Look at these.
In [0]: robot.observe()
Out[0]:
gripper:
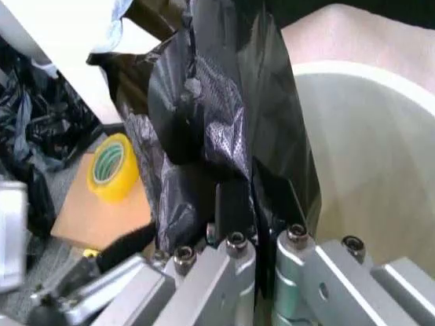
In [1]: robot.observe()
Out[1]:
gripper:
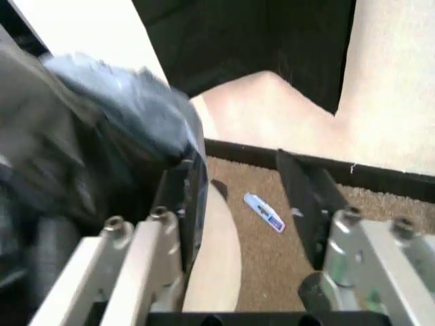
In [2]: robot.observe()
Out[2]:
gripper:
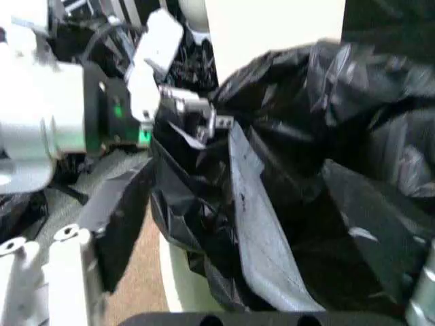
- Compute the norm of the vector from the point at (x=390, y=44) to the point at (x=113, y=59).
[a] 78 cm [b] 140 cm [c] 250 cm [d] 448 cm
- a
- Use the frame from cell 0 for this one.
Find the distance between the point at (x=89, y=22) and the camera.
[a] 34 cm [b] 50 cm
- b
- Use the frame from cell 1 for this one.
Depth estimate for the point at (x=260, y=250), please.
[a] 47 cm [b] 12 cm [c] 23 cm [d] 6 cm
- a
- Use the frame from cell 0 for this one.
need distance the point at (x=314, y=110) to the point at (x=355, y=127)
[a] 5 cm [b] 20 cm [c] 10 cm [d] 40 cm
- a
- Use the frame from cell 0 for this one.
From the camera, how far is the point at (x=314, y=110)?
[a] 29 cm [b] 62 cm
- a
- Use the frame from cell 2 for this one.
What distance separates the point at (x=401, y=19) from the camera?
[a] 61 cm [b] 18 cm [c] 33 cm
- c
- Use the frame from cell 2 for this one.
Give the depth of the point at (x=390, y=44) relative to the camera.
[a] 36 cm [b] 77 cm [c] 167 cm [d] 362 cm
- a
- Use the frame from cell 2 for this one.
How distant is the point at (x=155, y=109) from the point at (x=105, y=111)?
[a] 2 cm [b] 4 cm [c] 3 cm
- b
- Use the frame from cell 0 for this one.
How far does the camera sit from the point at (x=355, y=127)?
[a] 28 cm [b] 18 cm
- a
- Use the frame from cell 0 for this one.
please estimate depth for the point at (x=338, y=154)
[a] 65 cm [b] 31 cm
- b
